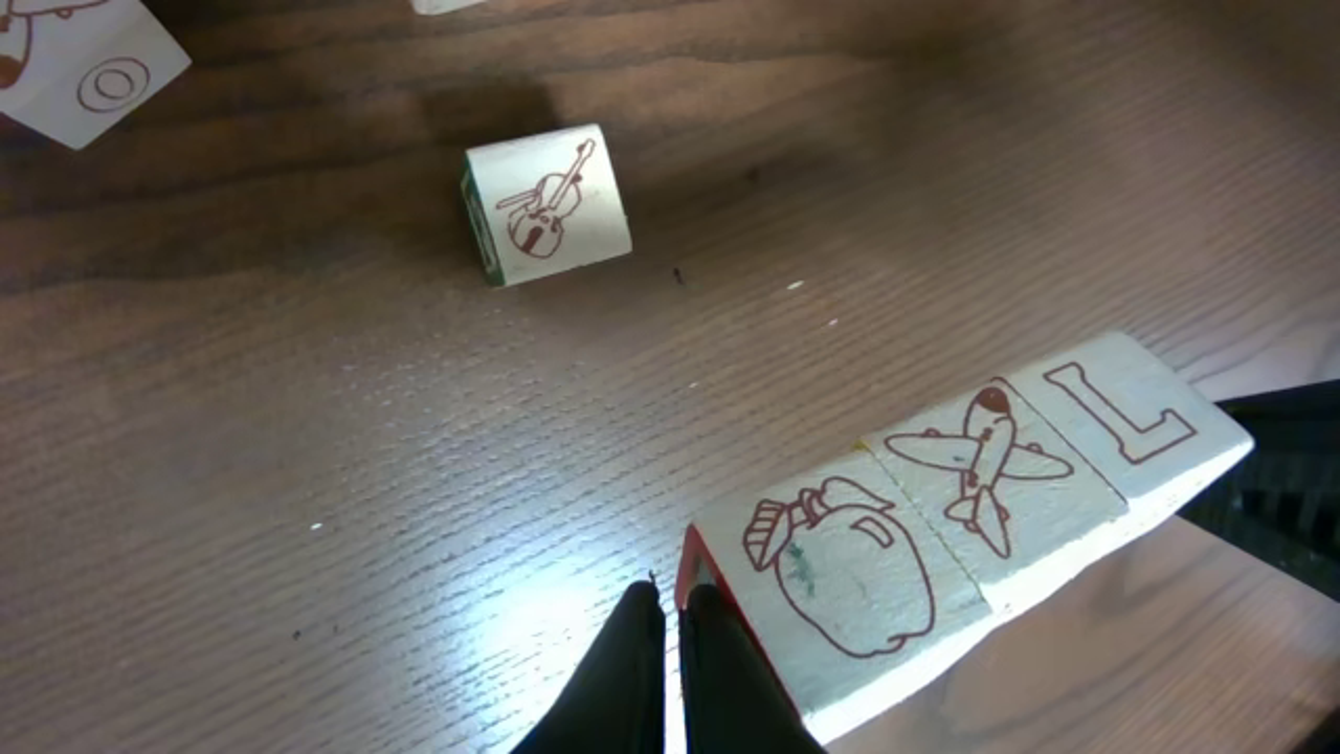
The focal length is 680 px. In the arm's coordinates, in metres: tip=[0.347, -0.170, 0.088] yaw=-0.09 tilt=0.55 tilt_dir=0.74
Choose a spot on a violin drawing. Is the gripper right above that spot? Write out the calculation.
Violin drawing: at (541, 206)
Where the gripper would land: (535, 482)
Error right in the image ≈ -0.005 m
Error up in the image ≈ 0.068 m
Image right, in the arm's axes = (cos(yaw), sin(yaw)) = (cos(-0.09), sin(-0.09)) = (0.996, -0.090)
Image up, in the arm's axes = (-sin(yaw), cos(yaw)) = (0.090, 0.996)
Move = error right × image right + error up × image up = -0.005 × (0.996, -0.090) + 0.068 × (0.090, 0.996) = (0.001, 0.068) m
Goal = tip + move = (0.347, -0.170) + (0.001, 0.068) = (0.348, -0.102) m
Distance to move = √(0.001² + 0.068²) = 0.068 m
Lined up (within 0.02 m)? 0.068 ≥ 0.02, so no
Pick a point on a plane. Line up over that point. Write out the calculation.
Plane: at (978, 453)
Where the gripper would land: (535, 482)
Error right in the image ≈ 0.045 m
Error up in the image ≈ 0.023 m
Image right, in the arm's axes = (cos(yaw), sin(yaw)) = (cos(-0.09), sin(-0.09)) = (0.996, -0.090)
Image up, in the arm's axes = (-sin(yaw), cos(yaw)) = (0.090, 0.996)
Move = error right × image right + error up × image up = 0.045 × (0.996, -0.090) + 0.023 × (0.090, 0.996) = (0.047, 0.019) m
Goal = tip + move = (0.347, -0.170) + (0.047, 0.019) = (0.394, -0.151) m
Distance to move = √(0.047² + 0.019²) = 0.051 m
Lined up already (within 0.02 m)? 0.051 ≥ 0.02, so no
